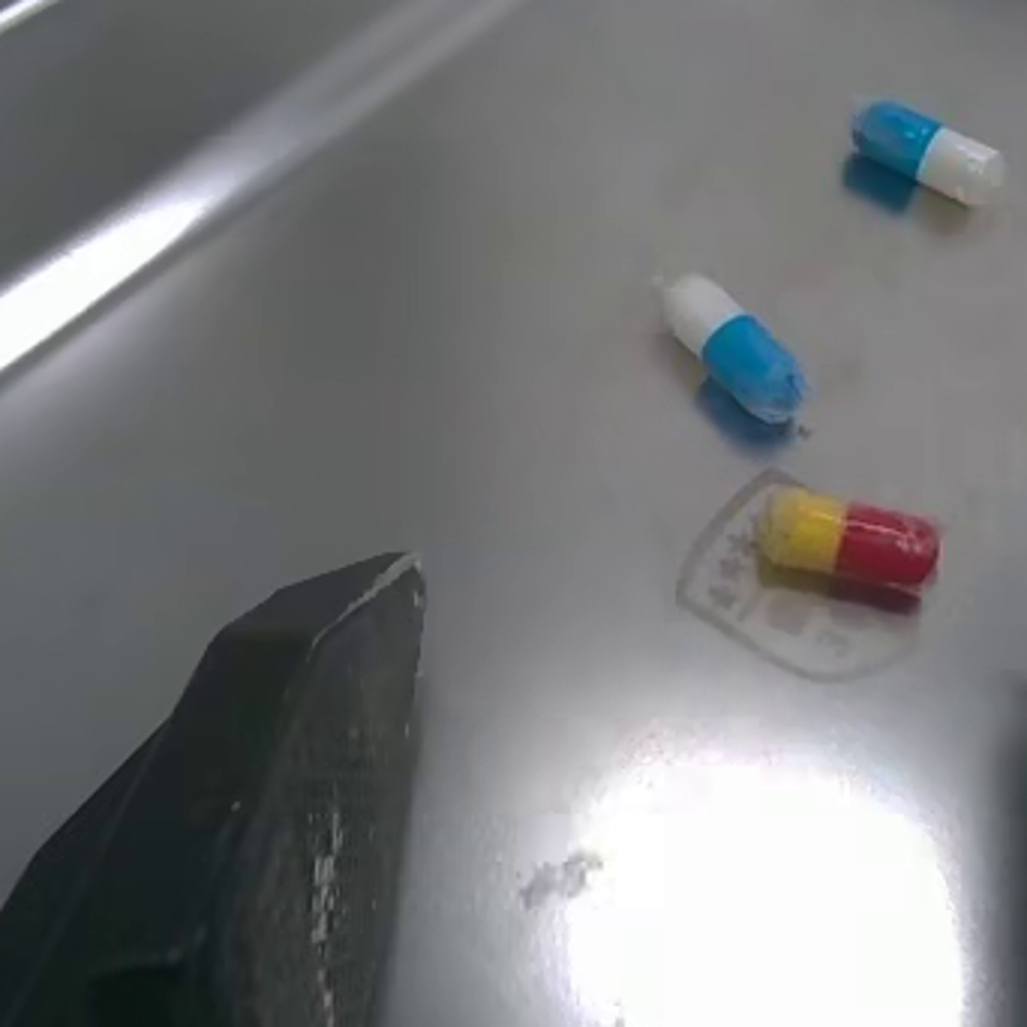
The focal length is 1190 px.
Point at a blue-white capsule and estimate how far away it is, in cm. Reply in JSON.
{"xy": [893, 133], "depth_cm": 15.4}
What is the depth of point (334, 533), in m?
0.119
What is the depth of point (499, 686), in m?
0.111
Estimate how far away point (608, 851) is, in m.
0.103
